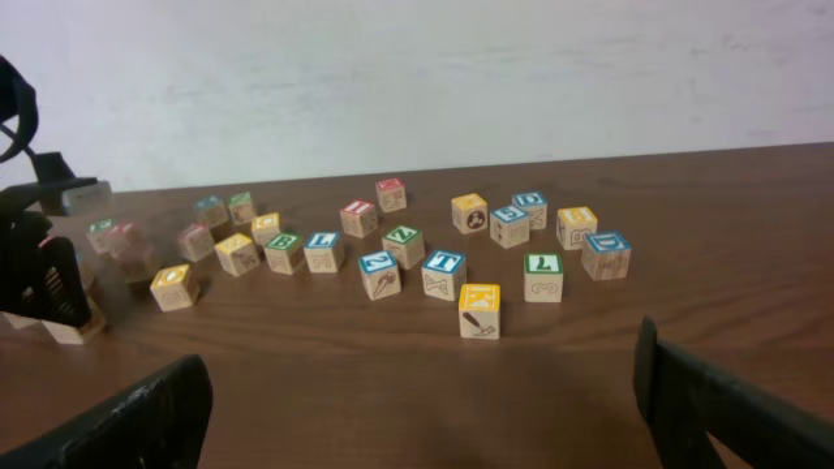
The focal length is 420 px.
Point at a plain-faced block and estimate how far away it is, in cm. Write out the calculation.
Pixel: (606, 252)
Opposite edges: (606, 232), (606, 279)
Size in the image = 279 − 232 = 47 px
Actual size ≈ 4.1 cm
Distance = focal length × actual size ÷ size in the image = 420 × 4.1 ÷ 47 = 36.6 cm
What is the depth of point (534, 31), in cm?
51.3
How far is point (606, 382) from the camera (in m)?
0.280
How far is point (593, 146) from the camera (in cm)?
57.9
